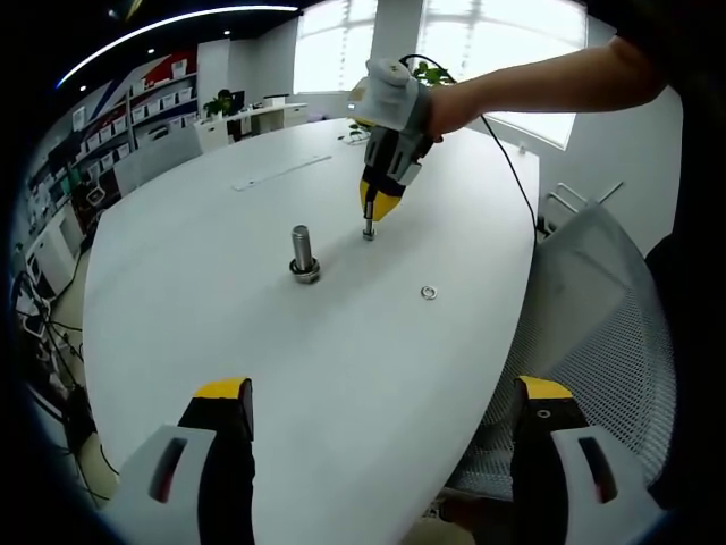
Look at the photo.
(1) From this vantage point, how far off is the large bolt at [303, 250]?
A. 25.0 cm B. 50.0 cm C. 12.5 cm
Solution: A
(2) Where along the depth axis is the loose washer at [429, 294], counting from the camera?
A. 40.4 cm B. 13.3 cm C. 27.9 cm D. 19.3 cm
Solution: C
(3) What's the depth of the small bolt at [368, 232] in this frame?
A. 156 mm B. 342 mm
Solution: B
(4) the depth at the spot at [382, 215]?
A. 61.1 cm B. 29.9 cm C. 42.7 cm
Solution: B
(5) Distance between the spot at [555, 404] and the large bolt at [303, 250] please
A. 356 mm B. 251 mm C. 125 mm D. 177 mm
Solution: B
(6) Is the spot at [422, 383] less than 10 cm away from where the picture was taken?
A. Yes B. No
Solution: B
